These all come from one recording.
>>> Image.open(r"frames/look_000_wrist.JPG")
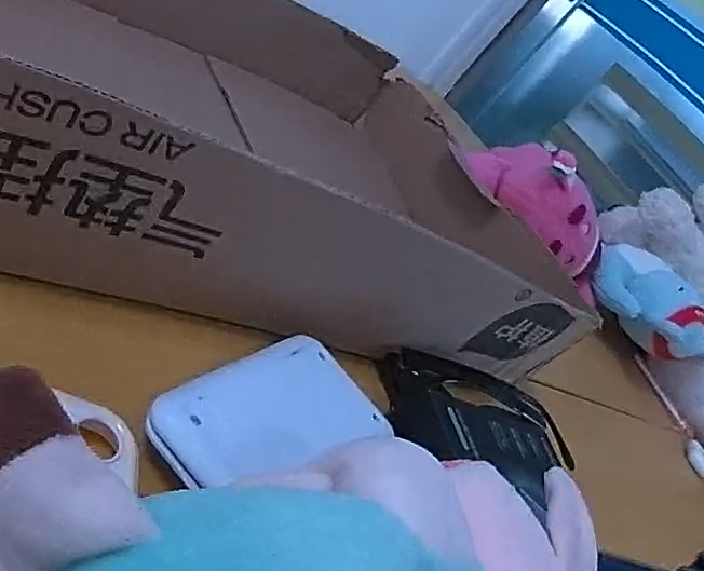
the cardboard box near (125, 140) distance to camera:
20.2 cm
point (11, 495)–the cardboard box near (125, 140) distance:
13.3 cm
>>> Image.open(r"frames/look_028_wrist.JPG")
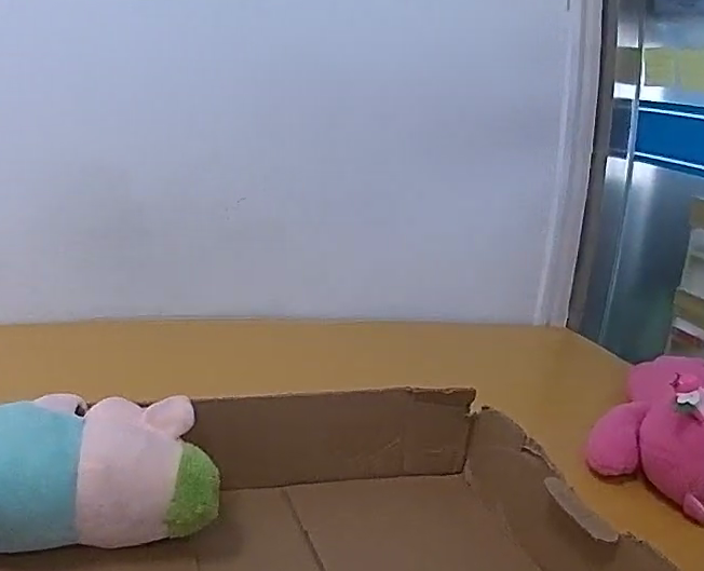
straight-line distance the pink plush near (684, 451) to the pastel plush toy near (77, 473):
53.3 cm
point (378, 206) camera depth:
104.7 cm
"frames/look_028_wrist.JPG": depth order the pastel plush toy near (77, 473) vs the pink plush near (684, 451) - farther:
The pink plush
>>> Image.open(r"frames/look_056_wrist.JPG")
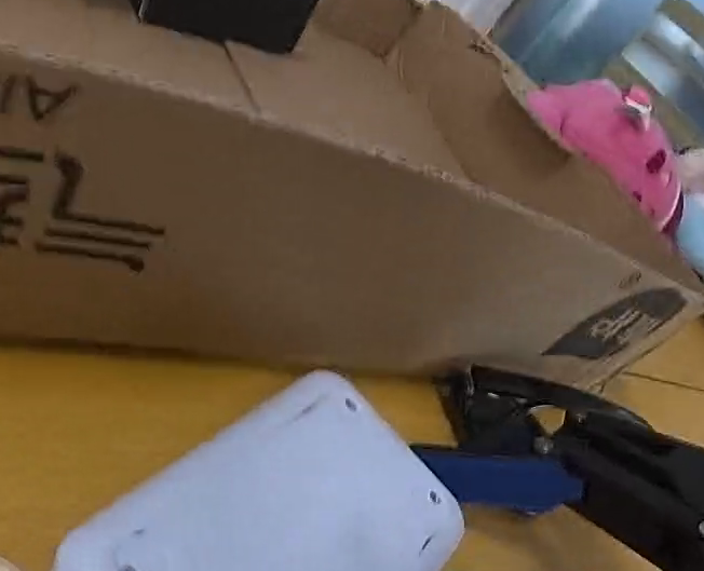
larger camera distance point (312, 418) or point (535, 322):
Point (535, 322)
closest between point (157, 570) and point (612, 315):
Point (157, 570)
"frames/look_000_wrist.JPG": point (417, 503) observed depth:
13.2 cm
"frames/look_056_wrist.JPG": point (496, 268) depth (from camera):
20.3 cm
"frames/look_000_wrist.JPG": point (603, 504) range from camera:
45.6 cm
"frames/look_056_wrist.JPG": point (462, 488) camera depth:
19.9 cm
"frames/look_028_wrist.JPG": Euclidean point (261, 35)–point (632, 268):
77.3 cm
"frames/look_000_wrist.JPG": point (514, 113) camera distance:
129.3 cm
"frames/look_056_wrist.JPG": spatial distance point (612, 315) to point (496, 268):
8.5 cm
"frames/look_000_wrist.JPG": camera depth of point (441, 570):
11.7 cm
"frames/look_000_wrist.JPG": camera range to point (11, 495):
10.0 cm
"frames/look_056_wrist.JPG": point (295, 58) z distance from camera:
41.7 cm
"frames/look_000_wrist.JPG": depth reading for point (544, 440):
33.0 cm
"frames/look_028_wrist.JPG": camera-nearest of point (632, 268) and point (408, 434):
Point (408, 434)
